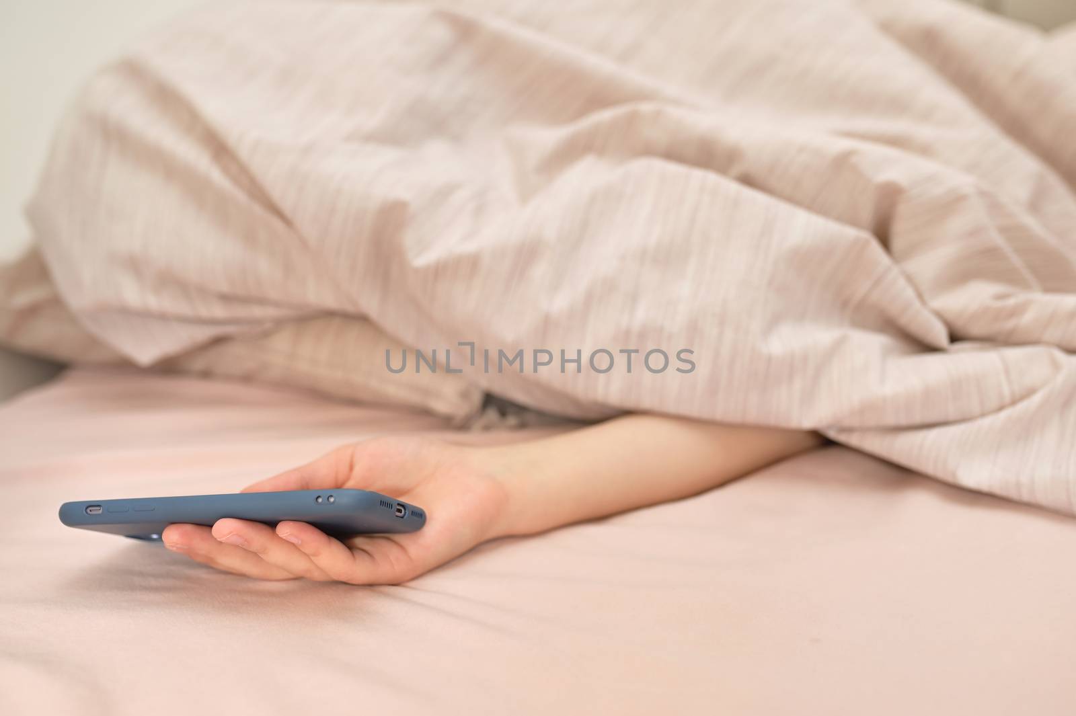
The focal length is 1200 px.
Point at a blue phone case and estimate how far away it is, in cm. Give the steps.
Position in the image: (254, 509)
Endpoints: (60, 515), (422, 511)
Apparent size = sqrt((422 - 60)^2 + (515 - 511)^2) = 362 px
Physical size ≈ 14.8 cm
Depth = focal length * physical size / apparent size = 1200 * 14.8 / 362 = 49.1 cm
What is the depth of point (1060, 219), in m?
0.718
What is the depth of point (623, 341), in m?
0.642
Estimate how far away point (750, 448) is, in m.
0.663
